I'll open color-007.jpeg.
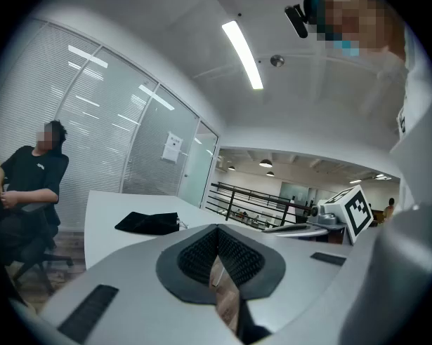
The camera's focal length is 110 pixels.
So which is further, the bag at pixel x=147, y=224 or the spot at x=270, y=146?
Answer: spot at x=270, y=146
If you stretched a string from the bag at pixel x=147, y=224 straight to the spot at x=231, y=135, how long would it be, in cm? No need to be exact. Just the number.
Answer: 289
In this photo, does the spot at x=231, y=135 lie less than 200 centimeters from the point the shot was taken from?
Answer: nope
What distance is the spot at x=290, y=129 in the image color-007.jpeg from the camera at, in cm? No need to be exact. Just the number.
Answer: 208
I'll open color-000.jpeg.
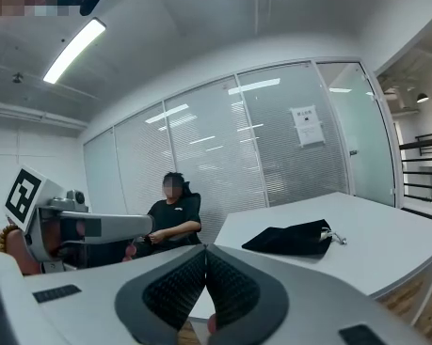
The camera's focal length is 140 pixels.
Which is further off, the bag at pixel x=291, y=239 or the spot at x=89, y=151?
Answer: spot at x=89, y=151
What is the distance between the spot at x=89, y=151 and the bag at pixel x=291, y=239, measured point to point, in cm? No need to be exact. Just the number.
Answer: 358
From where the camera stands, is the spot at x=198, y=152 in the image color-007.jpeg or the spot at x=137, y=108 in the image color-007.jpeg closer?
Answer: spot at x=137, y=108 in the image color-007.jpeg
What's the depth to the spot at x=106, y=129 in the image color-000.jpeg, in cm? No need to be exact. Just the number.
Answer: 221
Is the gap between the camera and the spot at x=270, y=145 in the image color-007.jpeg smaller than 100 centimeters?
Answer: nope
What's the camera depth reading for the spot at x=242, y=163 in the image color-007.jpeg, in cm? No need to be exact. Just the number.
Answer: 597
